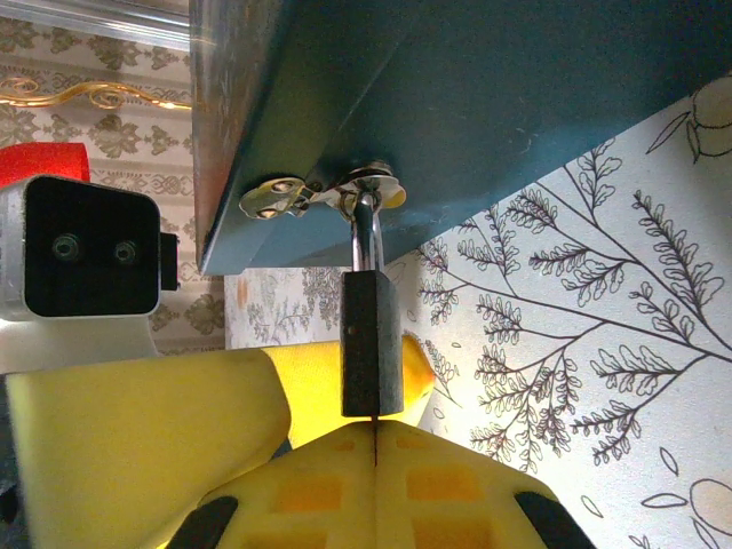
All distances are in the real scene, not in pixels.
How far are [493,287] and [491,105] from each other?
0.064 metres

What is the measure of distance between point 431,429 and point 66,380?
122 mm

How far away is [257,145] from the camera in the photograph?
7.6 cm

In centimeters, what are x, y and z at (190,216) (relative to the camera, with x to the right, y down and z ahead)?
(-29.8, -9.5, 74.0)

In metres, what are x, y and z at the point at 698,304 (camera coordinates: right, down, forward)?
(0.059, 0.006, 0.079)

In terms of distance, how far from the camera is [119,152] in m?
0.702

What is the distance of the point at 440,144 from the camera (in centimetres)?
8.7

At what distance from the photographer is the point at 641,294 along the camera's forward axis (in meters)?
0.089

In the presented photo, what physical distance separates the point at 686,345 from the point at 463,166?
56mm

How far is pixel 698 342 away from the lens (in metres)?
0.079

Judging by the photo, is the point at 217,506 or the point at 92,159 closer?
the point at 217,506

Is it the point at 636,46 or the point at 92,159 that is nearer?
the point at 636,46

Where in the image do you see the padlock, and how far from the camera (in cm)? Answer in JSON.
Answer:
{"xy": [372, 344], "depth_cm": 8.5}

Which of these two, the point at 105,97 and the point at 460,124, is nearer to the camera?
the point at 460,124

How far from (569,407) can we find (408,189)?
0.064 metres

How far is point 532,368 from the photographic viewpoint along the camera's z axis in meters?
0.116

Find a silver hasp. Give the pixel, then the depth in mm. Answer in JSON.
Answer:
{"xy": [315, 198], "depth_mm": 101}

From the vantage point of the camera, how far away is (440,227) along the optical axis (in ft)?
0.472

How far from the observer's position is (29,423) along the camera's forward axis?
0.203ft
